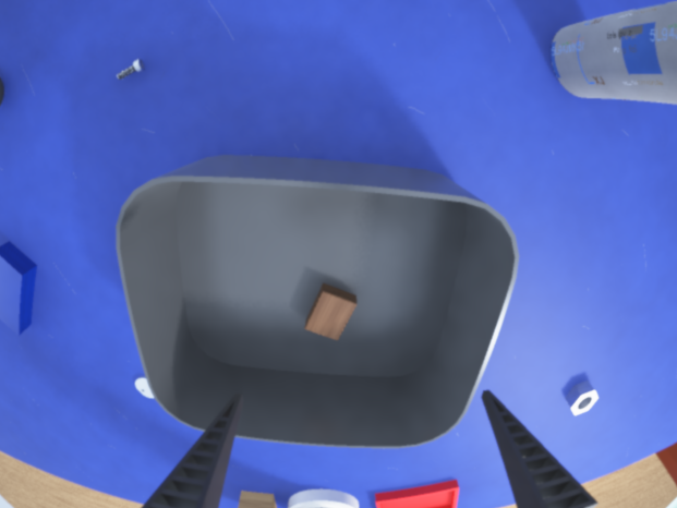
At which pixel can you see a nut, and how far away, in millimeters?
(579,394), 287 millimeters

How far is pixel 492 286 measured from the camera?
18.6 cm

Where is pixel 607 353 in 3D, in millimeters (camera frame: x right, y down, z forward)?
(282, 104, 284)

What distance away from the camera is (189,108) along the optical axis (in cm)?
20.1

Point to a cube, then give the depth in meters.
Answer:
(256, 505), 0.347 meters

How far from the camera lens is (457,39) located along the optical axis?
0.18 meters

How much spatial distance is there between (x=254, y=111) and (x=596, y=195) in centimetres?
25.8

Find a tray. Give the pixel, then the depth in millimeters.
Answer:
(419,504), 374 millimeters

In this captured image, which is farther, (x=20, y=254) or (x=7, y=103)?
(x=20, y=254)

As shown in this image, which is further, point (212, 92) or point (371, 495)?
point (371, 495)

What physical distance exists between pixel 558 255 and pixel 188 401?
0.988ft

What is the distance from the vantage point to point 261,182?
0.15 meters

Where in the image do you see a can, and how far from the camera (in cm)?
(625, 55), 11.5 cm

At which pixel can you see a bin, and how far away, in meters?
(266, 274), 0.243 meters

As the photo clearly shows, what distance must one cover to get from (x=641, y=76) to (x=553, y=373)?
0.912ft

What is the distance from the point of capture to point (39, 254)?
0.789 feet

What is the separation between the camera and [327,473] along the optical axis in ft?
1.12

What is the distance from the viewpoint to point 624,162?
0.21 m

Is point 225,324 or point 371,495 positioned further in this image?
point 371,495

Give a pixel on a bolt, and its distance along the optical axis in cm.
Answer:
(132, 69), 18.3 cm

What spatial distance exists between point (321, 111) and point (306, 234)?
80 mm

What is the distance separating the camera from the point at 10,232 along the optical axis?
0.761 ft

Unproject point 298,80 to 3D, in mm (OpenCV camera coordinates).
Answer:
(-25, -106, 197)
